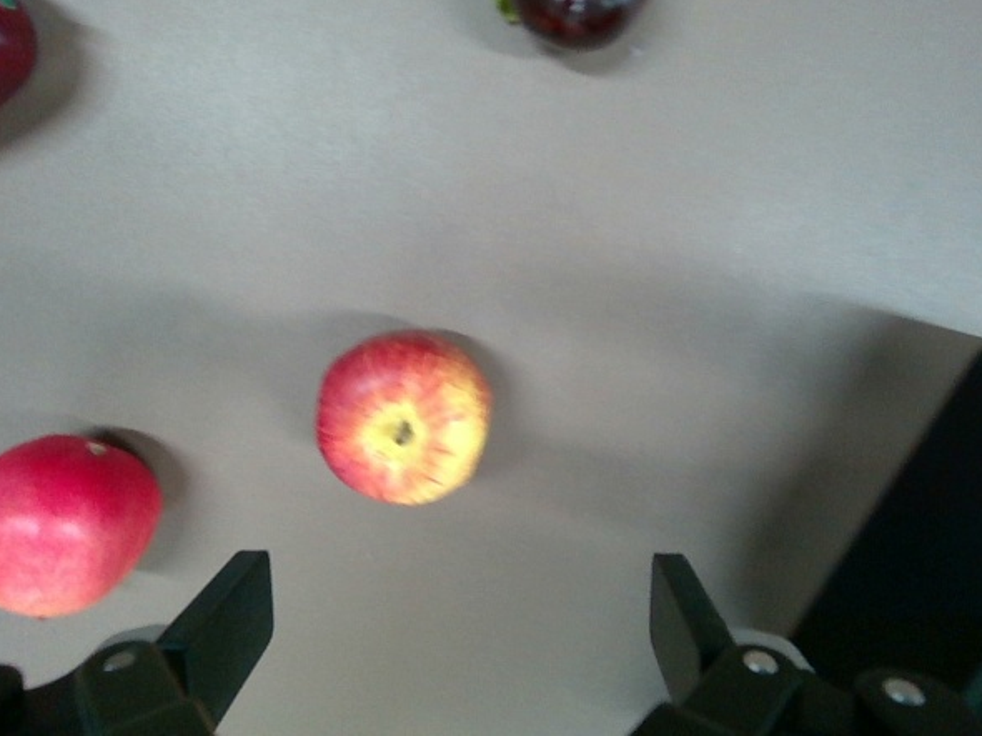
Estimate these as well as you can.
For a student exercise: find the displacement, in the gripper frame, from the fingertips to the apple @ (401, 418). Answer in centimetres.
Answer:
3.0 to the left, 2.4 up and 9.6 forward
fingertips—the plain red pomegranate @ (57, 520) distance in centimetres? Just the number.
Answer:
20.6
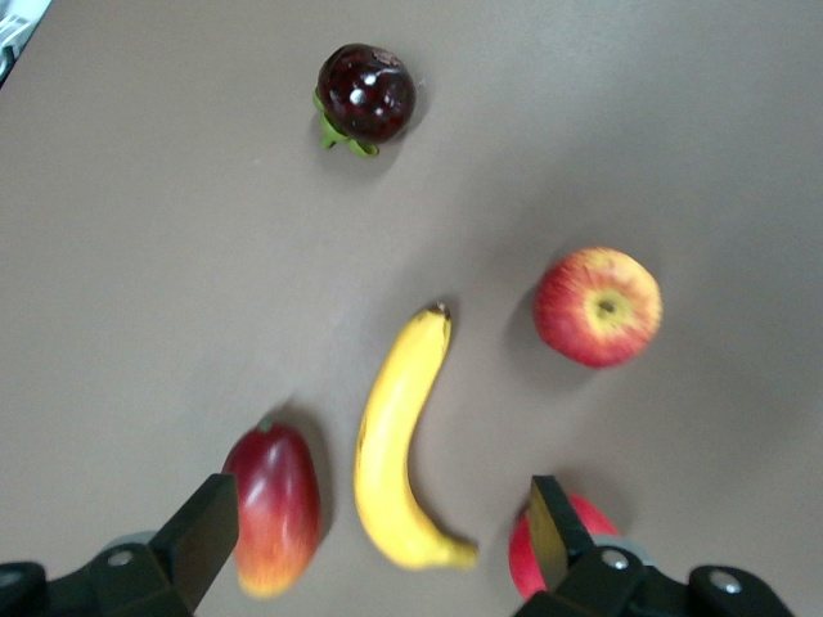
For a student exercise: find the displacement, in the gripper frame, from the fingertips to the apple @ (598, 307). Answer in centimetres.
Answer:
11.7 to the right, 5.5 up and 13.1 forward
fingertips—the banana @ (392, 438) distance in centimetres? Just the number.
Answer:
16.9
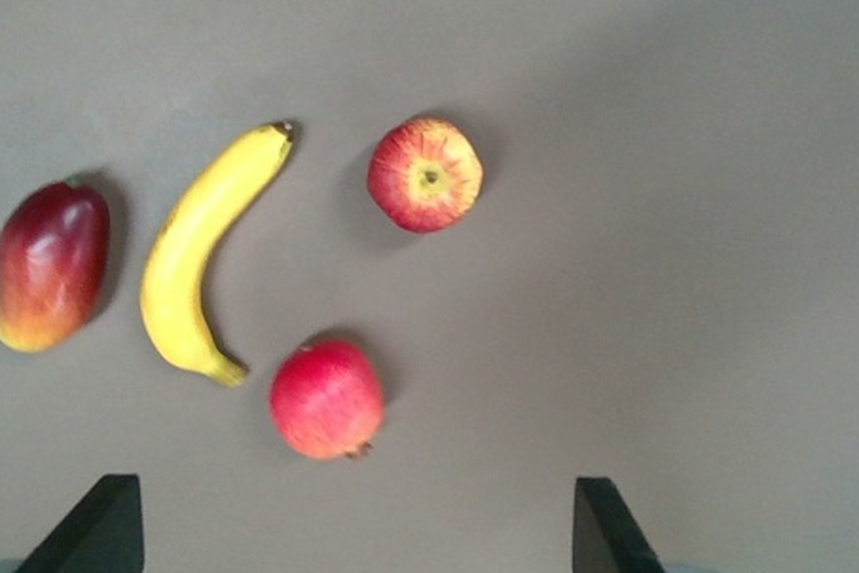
For a student exercise: find the displacement, in the gripper frame, from the fingertips to the banana @ (200, 249). Answer in centimetres.
Answer:
12.7 to the left, 2.5 up and 33.3 forward
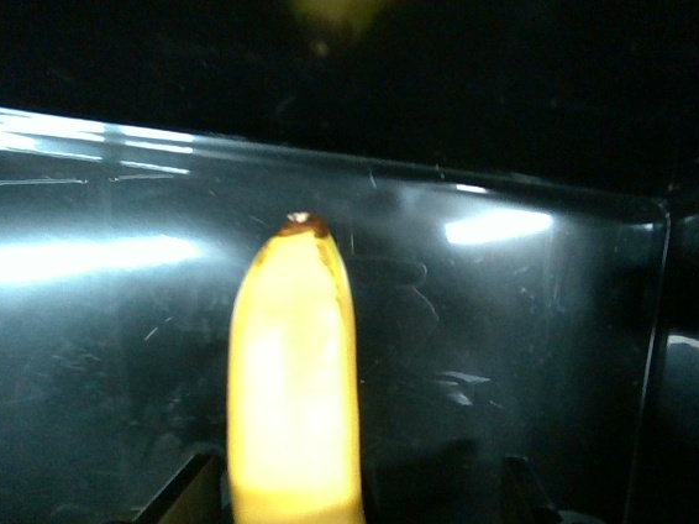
For a student exercise: find the displacement, in the gripper frame, from the fingertips to the banana @ (294, 408). Answer in centimetres.
Answer:
1.4 to the left, 3.8 up and 3.7 back
